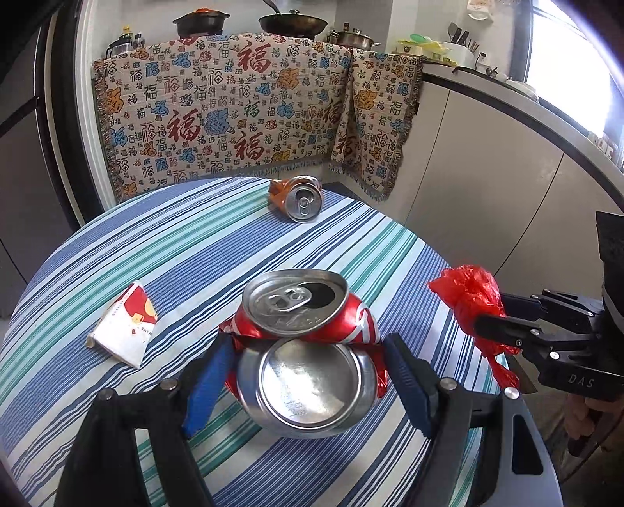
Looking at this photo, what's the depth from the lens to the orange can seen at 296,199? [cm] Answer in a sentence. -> Along the camera's viewing axis, the orange can seen at 296,199 is 30.5 cm out.
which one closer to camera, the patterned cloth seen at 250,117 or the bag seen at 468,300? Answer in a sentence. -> Of the patterned cloth seen at 250,117 and the bag seen at 468,300, nearest the camera position is the bag.
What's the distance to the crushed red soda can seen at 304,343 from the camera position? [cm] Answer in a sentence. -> The distance between the camera and the crushed red soda can seen at 304,343 comes out to 10.3 cm.
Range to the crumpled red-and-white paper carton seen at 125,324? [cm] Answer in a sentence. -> The crumpled red-and-white paper carton seen at 125,324 appears at a camera distance of 15.9 cm.
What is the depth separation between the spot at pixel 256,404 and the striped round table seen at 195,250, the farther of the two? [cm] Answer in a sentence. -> The extra depth of the striped round table seen at 195,250 over the spot at pixel 256,404 is 16.8 cm.
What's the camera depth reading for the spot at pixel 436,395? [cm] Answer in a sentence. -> From the lens, the spot at pixel 436,395 is about 6.8 cm away.
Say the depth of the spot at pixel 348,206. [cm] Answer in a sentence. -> From where the picture was taken, the spot at pixel 348,206 is about 37.1 cm away.
